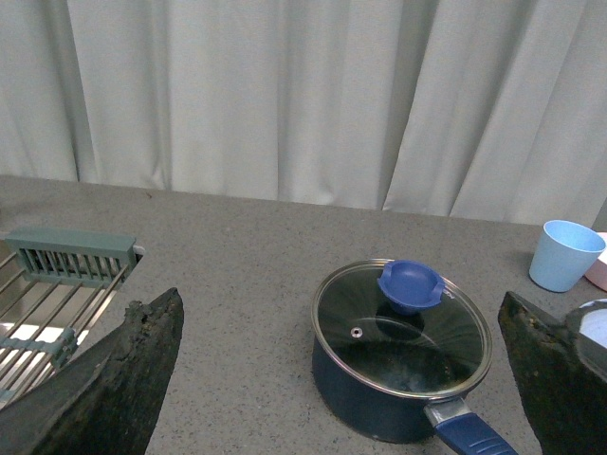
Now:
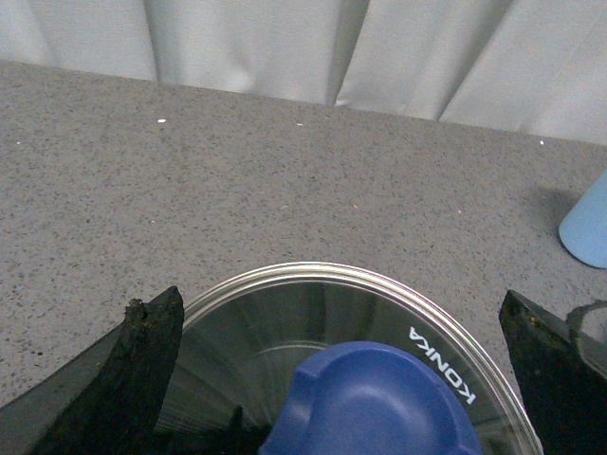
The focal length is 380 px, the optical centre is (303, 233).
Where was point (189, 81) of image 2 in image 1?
[295, 200]
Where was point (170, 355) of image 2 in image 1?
on the gripper
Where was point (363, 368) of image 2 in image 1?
[405, 263]
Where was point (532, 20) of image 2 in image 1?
[489, 158]
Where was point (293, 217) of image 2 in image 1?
hidden
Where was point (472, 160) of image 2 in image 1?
[472, 237]
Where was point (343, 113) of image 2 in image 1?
[388, 214]
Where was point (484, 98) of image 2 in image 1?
[474, 201]
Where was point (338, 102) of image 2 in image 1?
[384, 208]
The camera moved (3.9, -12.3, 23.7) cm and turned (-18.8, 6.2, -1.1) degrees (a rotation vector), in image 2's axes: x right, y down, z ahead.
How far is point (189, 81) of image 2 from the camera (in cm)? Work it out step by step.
In image 1: (295, 200)
Lens distortion: small
Without the rotation = (295, 200) rotated by (18.8, -6.2, 1.1) degrees = (253, 64)
Parallax in x = 253 − 189 = 64 px
Pixels from centre = 253 − 303 = -50 px
Depth = (focal length × move right − pixels from centre × move ahead) / parallax = (380 × 3.9 − (-50) × 23.7) / 64 = (1482 − (-1185)) / 64 = 2667 / 64 = 41.7 cm
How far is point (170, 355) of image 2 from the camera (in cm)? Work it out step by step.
In image 1: it moves with the camera, so can't triangulate
Estimated depth ≈ 9.2 cm
